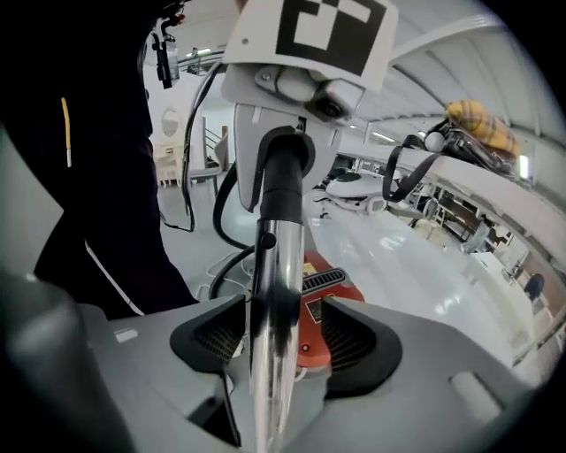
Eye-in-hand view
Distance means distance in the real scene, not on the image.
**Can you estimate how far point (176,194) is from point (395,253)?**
The vector from point (395,253) to point (176,194) has a length of 273.3 cm.

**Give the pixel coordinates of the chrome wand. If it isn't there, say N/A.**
(269,292)

